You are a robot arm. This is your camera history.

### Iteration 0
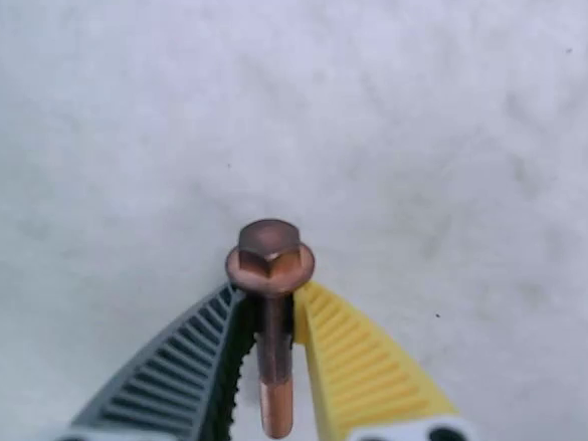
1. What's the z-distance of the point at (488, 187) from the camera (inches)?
5.0 in
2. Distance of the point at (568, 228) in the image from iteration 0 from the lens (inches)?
5.1 in

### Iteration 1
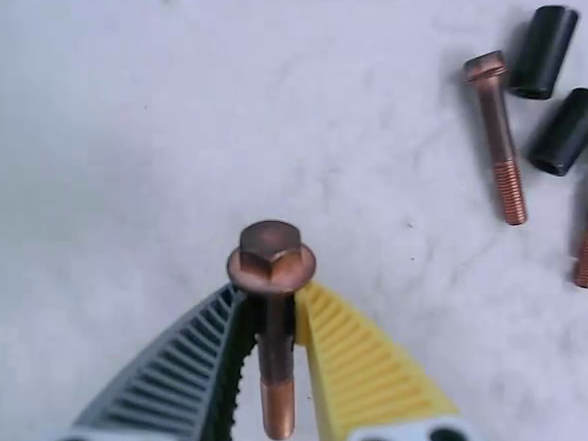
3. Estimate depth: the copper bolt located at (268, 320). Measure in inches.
4.6 in

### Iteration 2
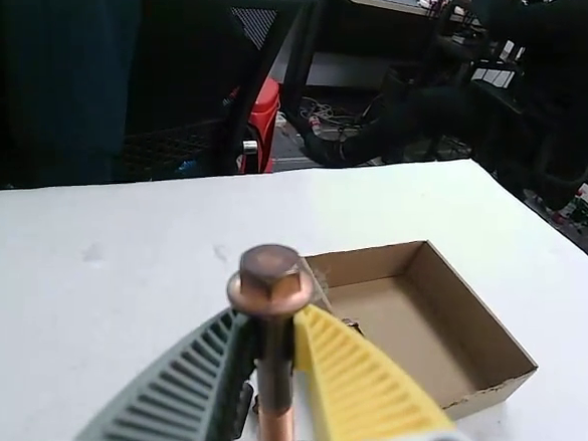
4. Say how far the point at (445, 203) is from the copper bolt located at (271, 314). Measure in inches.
25.3 in
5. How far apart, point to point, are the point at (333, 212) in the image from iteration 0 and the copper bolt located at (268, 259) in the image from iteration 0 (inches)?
1.4 in
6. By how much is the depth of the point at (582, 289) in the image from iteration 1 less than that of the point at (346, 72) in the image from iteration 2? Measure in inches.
92.1 in
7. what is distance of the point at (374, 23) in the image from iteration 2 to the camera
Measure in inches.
93.7 in
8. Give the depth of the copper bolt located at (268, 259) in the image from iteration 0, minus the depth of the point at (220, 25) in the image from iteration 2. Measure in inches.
-23.3 in
